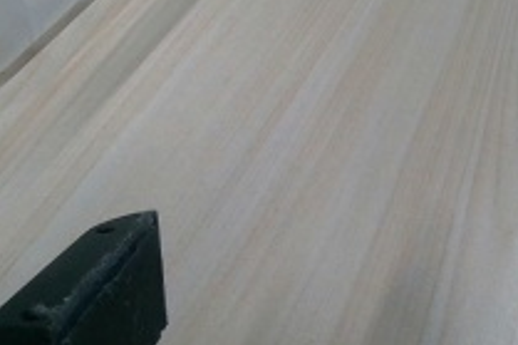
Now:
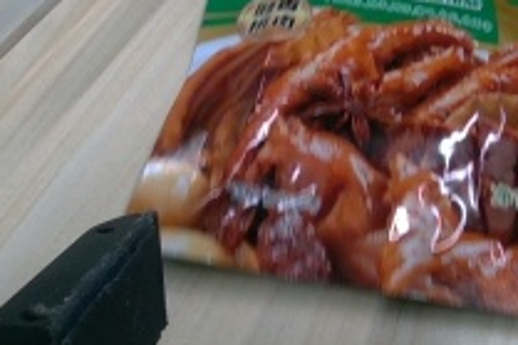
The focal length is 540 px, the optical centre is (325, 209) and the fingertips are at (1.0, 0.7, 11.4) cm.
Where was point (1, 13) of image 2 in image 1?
[49, 1]
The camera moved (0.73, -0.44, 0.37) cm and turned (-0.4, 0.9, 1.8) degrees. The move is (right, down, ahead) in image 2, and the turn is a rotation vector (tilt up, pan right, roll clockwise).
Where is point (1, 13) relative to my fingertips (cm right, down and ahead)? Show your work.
Same point in image 1: (49, 1)
Lens distortion: small
Without the rotation = (49, 1) rotated by (0.4, -0.9, -1.8) degrees = (31, 4)
Disparity in x = 31 − 1 = 30 px
Pixels from centre = 31 − 325 = -294 px
Depth = (focal length × move right − pixels from centre × move ahead) / disparity = (540 × 0.73 − (-294) × 0.37) / 30 = (394.2 − (-108.78)) / 30 = 502.98 / 30 = 16.8 cm
Right of the camera = (x − centre x) × depth / focal length = (1 − 325) × 16.8 / 540 = -10.1 cm
Down from the camera = (y − centre y) × depth / focal length = (13 − 209) × 16.8 / 540 = -6.1 cm
From the fingertips = (right, down, depth) − fingertips = (-10.1, -6.1, 16.8) − (1.0, 0.7, 11.4) = (-11.1, -6.8, 5.4) cm
Is that point where the fingertips would close? no
